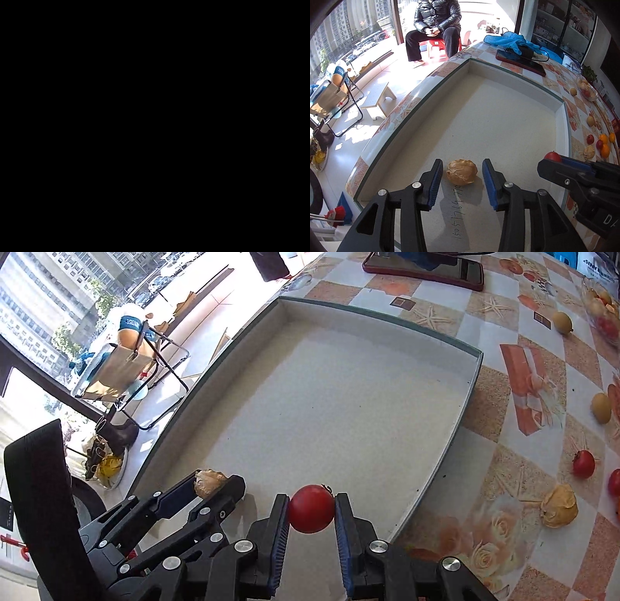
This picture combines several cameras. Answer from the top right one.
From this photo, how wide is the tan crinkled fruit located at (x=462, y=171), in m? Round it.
About 0.03 metres.
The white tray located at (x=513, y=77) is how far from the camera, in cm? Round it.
Depth: 19 centimetres.
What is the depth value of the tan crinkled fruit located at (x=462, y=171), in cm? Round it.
11 centimetres, roughly.
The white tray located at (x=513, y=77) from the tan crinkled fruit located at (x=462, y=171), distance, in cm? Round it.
Straight line: 19 centimetres.
